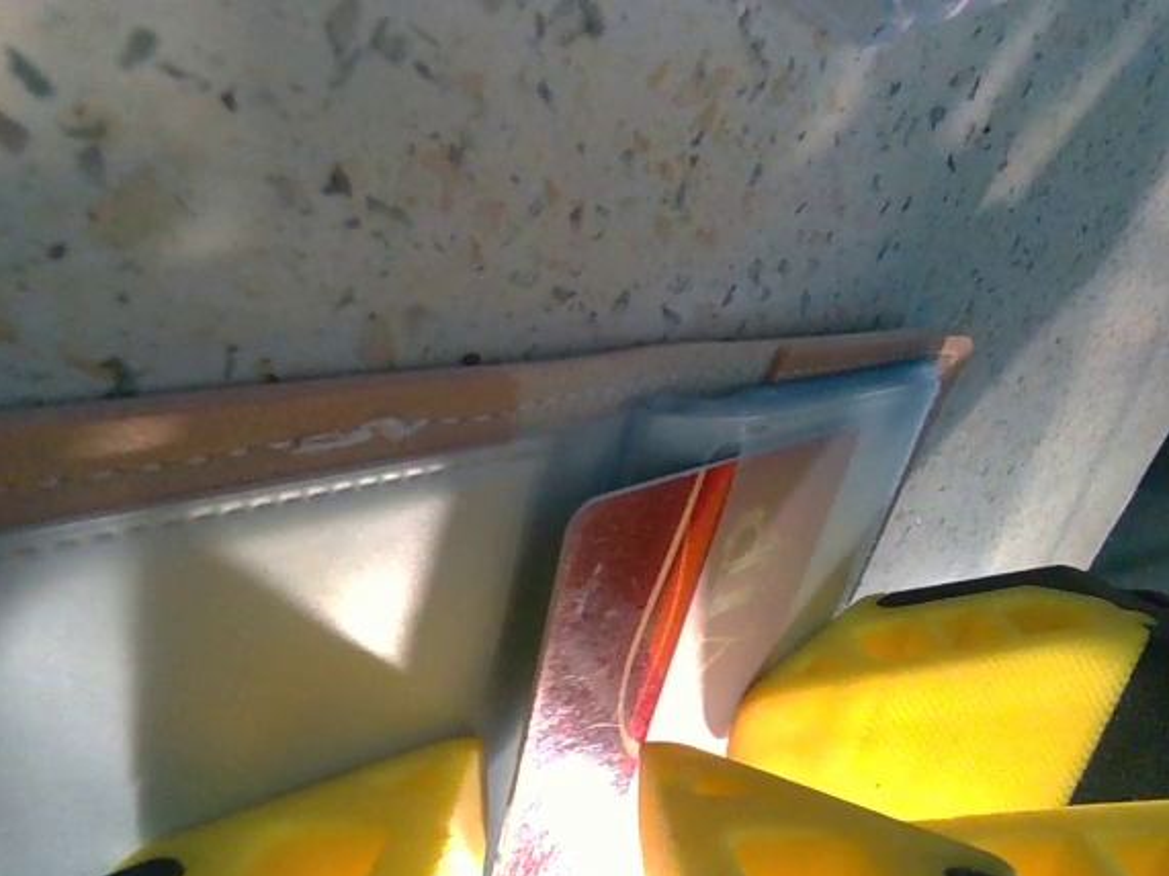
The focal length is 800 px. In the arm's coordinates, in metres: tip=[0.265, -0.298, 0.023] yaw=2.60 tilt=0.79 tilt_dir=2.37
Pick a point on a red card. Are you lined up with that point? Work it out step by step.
Red card: at (611, 594)
Where the gripper would land, going straight down: (546, 770)
Gap right in the image ≈ 0.010 m
Gap up in the image ≈ 0.022 m
Image right, in the arm's axes = (cos(yaw), sin(yaw)) = (cos(2.60), sin(2.60)) = (-0.857, 0.516)
Image up, in the arm's axes = (-sin(yaw), cos(yaw)) = (-0.516, -0.857)
Move = gap right × image right + gap up × image up = 0.010 × (-0.857, 0.516) + 0.022 × (-0.516, -0.857) = (-0.020, -0.014) m
Target = tip + move = (0.265, -0.298) + (-0.020, -0.014) = (0.245, -0.312) m
Distance to move = √((-0.020)² + (-0.014)²) = 0.024 m
Lined up (within 0.02 m)? 0.024 ≥ 0.02, so no
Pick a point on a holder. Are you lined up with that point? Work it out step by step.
Holder: at (201, 617)
Where the gripper would land, going straight down: (546, 770)
Gap right in the image ≈ -0.027 m
Gap up in the image ≈ 0.039 m
Image right, in the arm's axes = (cos(yaw), sin(yaw)) = (cos(2.60), sin(2.60)) = (-0.857, 0.516)
Image up, in the arm's axes = (-sin(yaw), cos(yaw)) = (-0.516, -0.857)
Move = gap right × image right + gap up × image up = -0.027 × (-0.857, 0.516) + 0.039 × (-0.516, -0.857) = (0.003, -0.047) m
Target = tip + move = (0.265, -0.298) + (0.003, -0.047) = (0.268, -0.345) m
Distance to move = √(0.003² + (-0.047)²) = 0.047 m
Lined up (within 0.02 m)? 0.047 ≥ 0.02, so no
